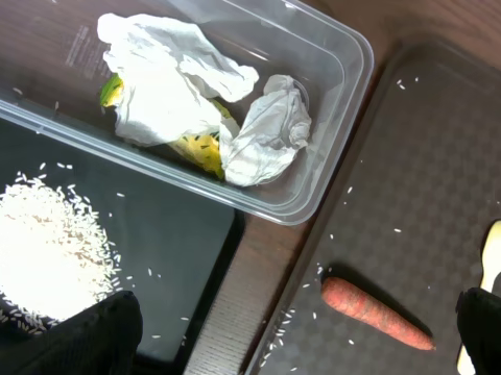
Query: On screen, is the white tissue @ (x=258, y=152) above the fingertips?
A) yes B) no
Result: A
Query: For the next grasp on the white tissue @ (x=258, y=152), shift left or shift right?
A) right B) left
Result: B
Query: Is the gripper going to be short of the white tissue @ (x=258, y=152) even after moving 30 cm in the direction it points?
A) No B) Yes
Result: A
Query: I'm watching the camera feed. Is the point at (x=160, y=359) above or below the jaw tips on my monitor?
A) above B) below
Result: B
